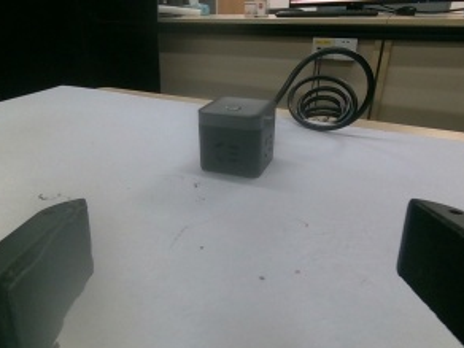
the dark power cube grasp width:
64 millimeters
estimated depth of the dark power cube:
289 millimeters
